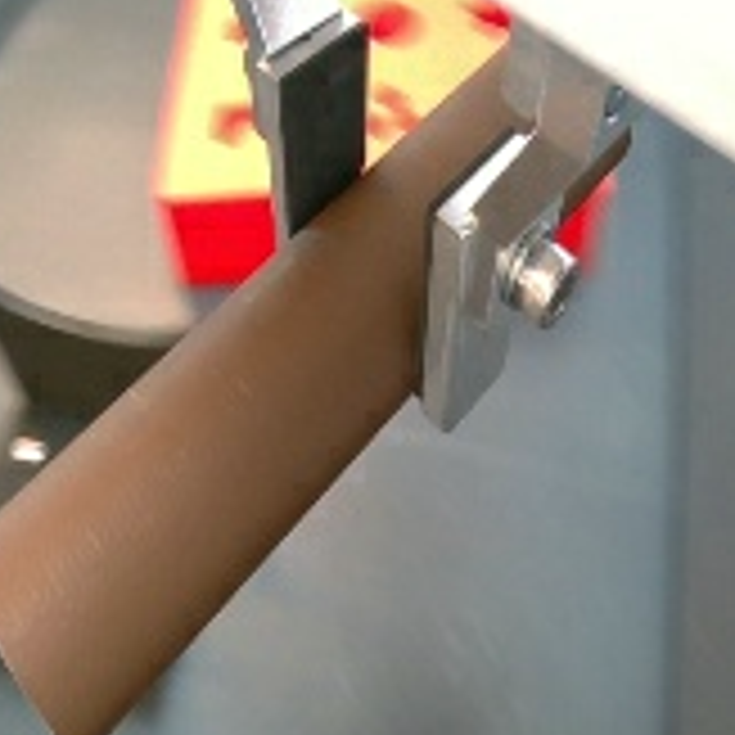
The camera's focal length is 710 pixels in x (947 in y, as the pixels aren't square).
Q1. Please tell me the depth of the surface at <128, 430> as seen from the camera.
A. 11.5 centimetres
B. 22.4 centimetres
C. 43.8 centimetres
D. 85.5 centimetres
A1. A.

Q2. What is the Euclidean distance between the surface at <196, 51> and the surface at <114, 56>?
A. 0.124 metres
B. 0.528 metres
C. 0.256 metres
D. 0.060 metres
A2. A.

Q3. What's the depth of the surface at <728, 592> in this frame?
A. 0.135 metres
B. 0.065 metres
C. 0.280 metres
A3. C.

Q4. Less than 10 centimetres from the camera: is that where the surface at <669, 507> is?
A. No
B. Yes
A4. A.

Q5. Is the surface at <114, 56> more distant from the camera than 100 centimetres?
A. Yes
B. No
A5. B.

